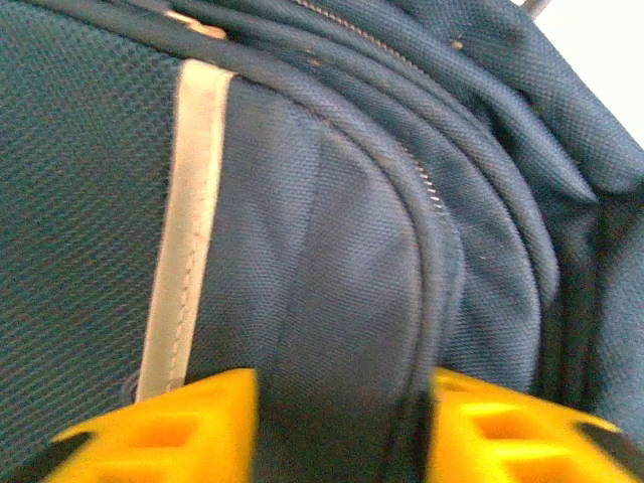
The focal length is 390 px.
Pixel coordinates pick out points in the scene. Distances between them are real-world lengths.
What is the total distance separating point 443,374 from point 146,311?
2.58 inches

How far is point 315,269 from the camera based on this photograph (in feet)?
0.270

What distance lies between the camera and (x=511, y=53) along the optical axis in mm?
80

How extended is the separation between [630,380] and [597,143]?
0.049 metres

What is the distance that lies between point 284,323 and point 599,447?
58mm

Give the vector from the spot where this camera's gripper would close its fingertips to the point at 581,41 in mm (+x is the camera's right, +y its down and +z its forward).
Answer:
(69, -90, 13)

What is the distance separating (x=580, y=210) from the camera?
0.085 metres

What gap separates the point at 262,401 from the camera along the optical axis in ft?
0.283

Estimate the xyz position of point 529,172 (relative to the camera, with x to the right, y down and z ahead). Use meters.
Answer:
(0.045, -0.015, 0.085)

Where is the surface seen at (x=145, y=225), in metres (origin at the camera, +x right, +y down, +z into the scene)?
(-0.038, -0.003, 0.083)

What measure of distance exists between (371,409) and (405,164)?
0.050 m

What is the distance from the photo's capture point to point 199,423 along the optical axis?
6.6cm

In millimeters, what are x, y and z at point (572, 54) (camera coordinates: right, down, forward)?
(69, -52, 108)

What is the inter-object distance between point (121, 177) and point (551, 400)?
0.105 meters

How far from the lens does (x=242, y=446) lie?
0.258 feet

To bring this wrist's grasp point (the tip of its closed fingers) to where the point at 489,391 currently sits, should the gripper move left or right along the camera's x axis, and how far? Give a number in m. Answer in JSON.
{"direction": "right", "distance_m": 0.030}

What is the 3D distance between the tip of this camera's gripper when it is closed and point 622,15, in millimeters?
124

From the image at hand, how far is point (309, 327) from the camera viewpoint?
8.3 centimetres

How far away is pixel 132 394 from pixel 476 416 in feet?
0.241

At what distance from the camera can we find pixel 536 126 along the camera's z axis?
0.082 meters

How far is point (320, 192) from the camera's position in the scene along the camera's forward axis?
80 mm
